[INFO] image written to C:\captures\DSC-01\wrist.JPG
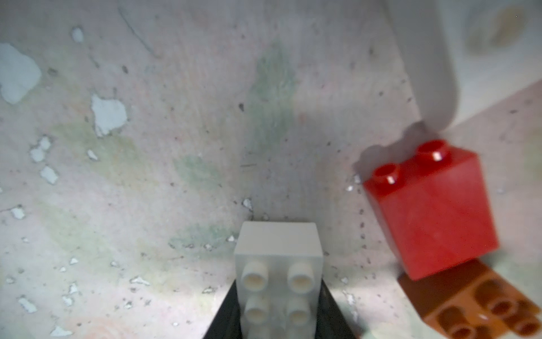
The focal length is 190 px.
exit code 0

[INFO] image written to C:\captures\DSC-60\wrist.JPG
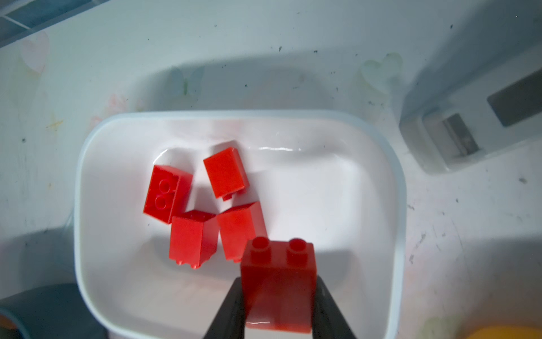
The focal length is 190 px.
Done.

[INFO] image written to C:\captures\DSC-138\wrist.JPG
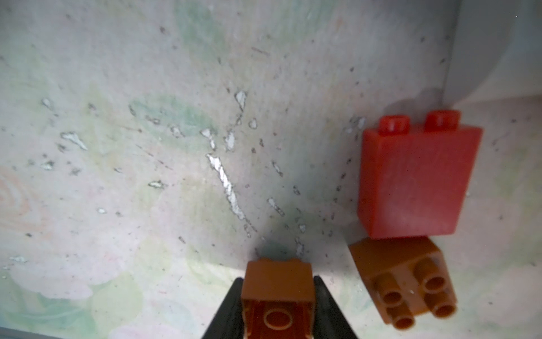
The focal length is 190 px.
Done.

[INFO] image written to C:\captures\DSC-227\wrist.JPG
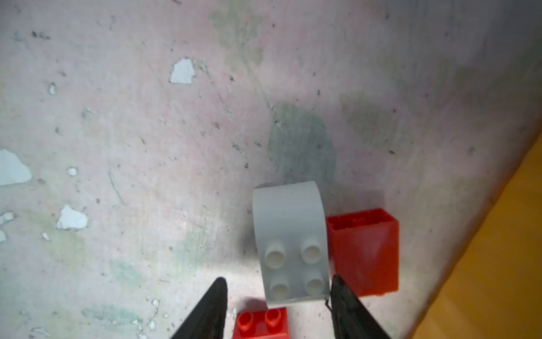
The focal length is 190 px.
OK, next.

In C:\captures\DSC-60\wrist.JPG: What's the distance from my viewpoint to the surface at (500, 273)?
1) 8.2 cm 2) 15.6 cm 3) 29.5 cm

2)

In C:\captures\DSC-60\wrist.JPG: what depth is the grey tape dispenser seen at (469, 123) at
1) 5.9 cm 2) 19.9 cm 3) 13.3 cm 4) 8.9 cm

3)

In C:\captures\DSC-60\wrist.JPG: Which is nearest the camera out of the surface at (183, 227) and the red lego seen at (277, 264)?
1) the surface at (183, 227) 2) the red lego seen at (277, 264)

2)

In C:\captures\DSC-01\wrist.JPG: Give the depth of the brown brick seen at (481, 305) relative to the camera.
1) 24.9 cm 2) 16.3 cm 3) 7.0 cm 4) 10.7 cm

3)

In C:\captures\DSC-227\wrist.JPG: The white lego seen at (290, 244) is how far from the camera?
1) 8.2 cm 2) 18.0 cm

1)

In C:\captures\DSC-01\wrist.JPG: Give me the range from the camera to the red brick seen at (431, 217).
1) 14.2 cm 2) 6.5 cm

2)

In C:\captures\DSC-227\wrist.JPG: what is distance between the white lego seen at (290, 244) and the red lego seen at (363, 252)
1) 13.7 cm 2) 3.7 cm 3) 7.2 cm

2)

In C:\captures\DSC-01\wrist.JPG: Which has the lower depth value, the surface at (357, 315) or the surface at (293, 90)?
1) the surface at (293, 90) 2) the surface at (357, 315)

1)

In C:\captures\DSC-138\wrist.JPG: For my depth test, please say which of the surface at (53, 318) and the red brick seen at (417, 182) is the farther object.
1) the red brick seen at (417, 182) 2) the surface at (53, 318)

2)

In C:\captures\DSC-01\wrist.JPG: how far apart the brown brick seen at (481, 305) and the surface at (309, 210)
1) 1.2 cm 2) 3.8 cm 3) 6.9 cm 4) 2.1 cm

3)

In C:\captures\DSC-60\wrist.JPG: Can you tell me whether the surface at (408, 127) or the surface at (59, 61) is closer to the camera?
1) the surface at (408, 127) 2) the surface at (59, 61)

1)

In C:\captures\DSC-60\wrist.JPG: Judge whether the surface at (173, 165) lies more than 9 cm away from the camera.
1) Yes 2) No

1)

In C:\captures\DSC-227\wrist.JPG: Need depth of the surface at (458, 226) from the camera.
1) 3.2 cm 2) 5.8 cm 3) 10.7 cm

3)

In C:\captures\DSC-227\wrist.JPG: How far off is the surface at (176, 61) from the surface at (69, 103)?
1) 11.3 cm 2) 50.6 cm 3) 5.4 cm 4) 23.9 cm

3)

